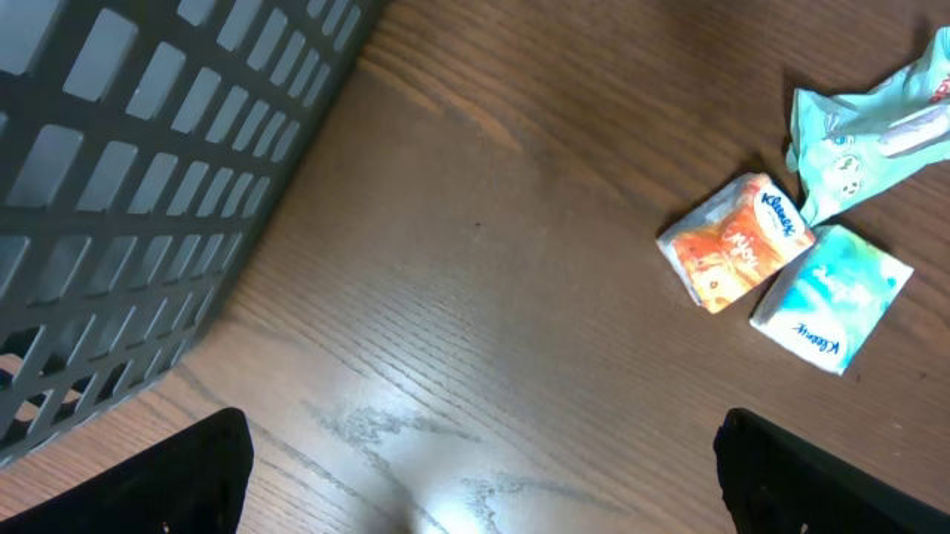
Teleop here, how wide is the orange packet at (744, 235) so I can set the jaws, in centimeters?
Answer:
7.5
